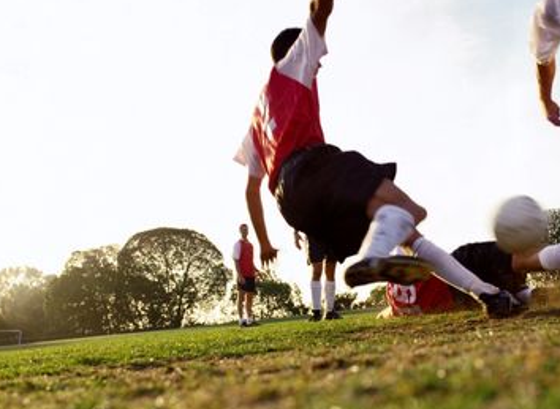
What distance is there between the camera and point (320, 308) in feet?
48.0

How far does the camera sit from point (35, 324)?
62.6 m

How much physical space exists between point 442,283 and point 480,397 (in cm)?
792

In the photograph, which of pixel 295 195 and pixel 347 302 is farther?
pixel 347 302

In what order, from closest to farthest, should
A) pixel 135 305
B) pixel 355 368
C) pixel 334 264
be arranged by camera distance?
pixel 355 368
pixel 334 264
pixel 135 305

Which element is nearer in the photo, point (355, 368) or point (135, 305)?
point (355, 368)

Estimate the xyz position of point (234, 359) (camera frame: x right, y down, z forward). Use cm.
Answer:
(-35, 120, 551)

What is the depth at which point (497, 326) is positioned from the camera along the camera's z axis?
554 cm

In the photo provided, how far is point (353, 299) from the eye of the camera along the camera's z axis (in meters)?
45.8

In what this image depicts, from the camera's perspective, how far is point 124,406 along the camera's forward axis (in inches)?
117

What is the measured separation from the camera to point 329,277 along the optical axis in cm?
1344

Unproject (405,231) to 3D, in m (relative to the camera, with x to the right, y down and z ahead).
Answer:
(0.92, 0.19, 5.01)

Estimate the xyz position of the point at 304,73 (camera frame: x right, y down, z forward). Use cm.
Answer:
(19, -99, 516)

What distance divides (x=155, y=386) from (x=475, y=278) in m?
3.15

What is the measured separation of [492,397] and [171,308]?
58488mm

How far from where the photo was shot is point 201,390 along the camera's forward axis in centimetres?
330

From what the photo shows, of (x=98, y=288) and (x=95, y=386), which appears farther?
(x=98, y=288)

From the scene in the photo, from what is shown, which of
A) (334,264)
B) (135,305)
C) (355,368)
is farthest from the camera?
(135,305)

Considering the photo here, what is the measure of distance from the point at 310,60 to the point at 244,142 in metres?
1.07

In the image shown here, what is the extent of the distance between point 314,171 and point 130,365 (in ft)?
7.72

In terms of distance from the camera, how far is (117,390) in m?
3.73

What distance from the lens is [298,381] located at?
3146 mm

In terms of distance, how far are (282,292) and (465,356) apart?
61777mm
